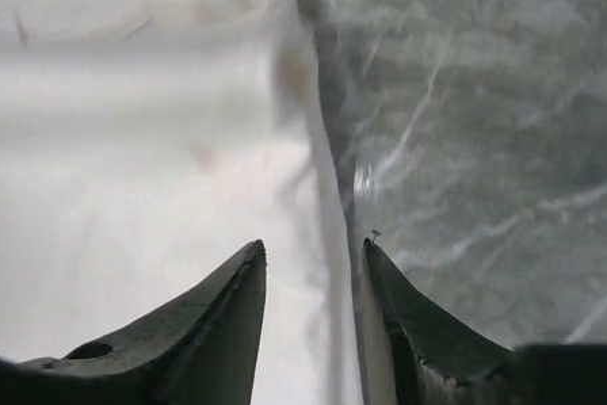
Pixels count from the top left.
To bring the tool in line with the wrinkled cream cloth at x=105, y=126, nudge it left.
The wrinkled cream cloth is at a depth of twenty-one centimetres.
